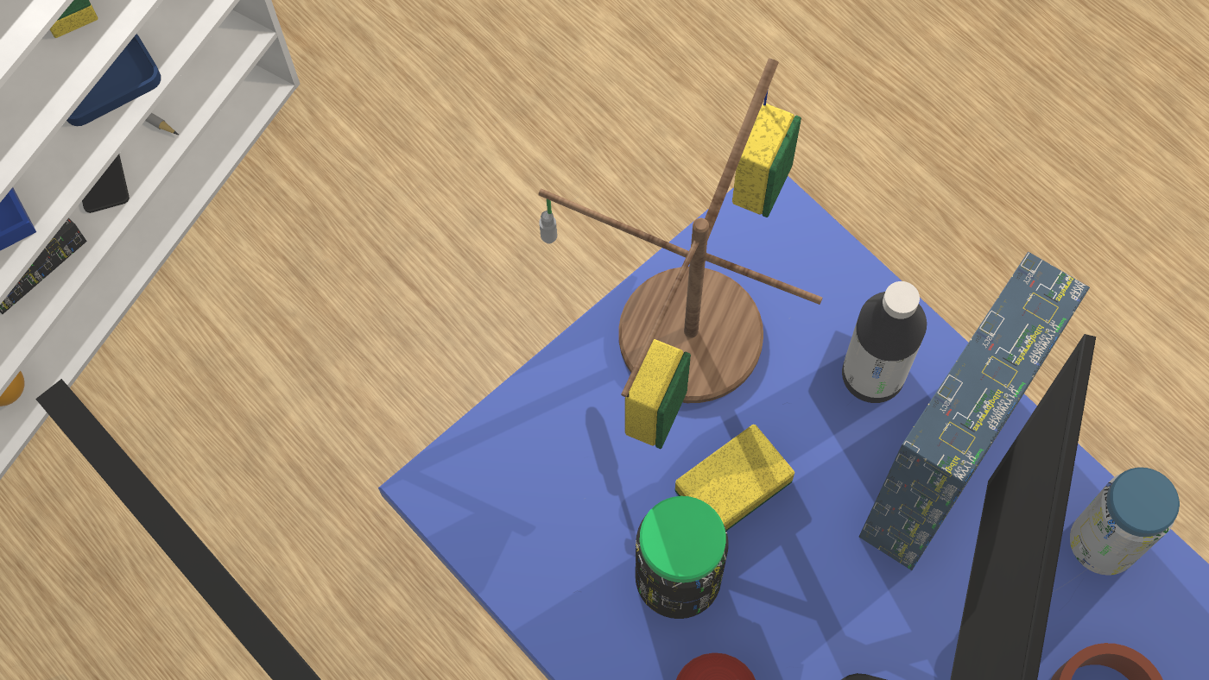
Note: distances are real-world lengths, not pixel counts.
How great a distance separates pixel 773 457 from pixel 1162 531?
34.9cm

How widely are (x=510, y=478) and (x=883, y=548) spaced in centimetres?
35.2

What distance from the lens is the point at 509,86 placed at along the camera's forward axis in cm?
281.7

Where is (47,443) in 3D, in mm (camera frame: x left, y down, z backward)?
(846, 158, -2592)

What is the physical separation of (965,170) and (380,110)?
3.135 feet

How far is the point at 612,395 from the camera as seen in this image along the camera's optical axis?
5.375ft

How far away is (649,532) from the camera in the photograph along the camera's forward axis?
1.44 m

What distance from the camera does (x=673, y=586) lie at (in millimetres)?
1444

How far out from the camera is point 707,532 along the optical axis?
1441 mm

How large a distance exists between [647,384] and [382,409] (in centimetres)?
124.8

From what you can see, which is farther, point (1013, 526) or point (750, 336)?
point (750, 336)

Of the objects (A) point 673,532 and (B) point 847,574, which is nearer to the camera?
(A) point 673,532

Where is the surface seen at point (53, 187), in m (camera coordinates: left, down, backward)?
(0.768, -0.213, -2.384)

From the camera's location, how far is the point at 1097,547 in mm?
1512

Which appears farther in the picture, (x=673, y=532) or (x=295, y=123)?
(x=295, y=123)

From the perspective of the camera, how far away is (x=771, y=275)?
1.68 meters

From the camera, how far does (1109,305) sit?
2.66 m
